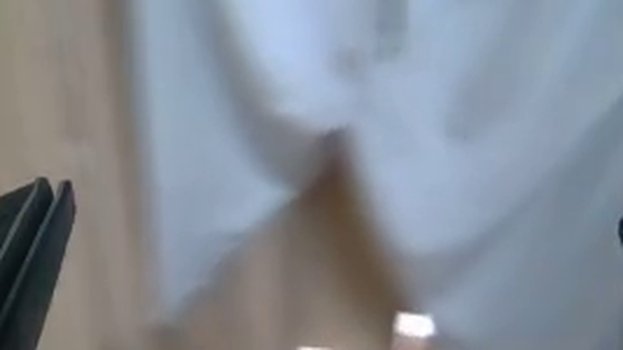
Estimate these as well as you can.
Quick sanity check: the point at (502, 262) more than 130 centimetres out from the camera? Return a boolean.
false
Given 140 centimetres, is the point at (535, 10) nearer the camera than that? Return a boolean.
true
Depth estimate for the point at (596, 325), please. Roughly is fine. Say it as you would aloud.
seventy centimetres
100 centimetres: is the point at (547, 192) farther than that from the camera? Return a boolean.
false
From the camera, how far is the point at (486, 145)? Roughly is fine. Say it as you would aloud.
sixty-four centimetres
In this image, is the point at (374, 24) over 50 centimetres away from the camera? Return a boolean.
true
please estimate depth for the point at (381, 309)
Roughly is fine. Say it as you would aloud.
one hundred seven centimetres
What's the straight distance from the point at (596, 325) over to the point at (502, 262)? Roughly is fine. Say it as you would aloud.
eleven centimetres
